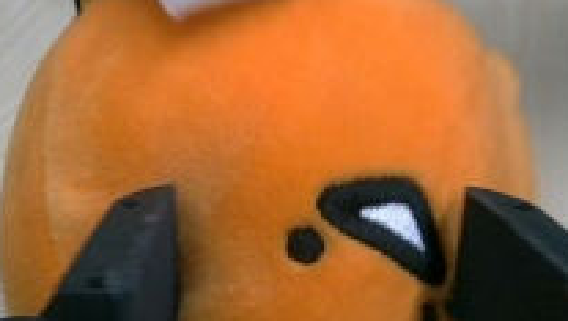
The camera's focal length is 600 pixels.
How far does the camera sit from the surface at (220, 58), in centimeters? 9.9
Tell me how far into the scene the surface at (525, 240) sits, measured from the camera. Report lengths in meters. 0.079
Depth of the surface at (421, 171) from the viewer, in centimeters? 9.8
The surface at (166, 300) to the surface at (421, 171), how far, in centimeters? 4.6
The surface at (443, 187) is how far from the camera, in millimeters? 100
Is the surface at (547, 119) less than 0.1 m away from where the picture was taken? No.
